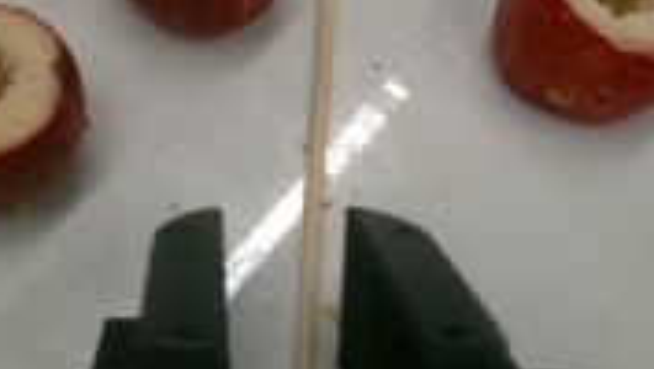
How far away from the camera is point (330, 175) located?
0.13 meters

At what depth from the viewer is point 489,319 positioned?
0.08m

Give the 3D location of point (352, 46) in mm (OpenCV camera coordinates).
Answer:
(4, -23, 139)

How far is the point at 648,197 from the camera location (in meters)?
0.14

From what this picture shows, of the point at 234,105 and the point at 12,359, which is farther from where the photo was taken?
the point at 234,105

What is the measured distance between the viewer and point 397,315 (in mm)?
79

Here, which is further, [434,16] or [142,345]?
[434,16]

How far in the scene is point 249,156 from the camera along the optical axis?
126mm

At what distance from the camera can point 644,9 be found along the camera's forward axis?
0.13 m

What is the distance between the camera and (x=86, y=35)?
0.431 feet

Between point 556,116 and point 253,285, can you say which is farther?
point 556,116

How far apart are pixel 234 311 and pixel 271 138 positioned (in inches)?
1.17

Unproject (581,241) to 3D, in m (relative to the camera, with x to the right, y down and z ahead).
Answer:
(0.038, 0.009, 0.129)

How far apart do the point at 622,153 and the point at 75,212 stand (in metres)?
0.09

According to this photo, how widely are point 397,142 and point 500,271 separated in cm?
2.6

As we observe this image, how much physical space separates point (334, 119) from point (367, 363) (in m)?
0.05

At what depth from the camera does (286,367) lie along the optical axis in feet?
0.36

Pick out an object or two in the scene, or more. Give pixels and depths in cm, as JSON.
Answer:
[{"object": "skewer", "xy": [312, 160], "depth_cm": 12.7}]
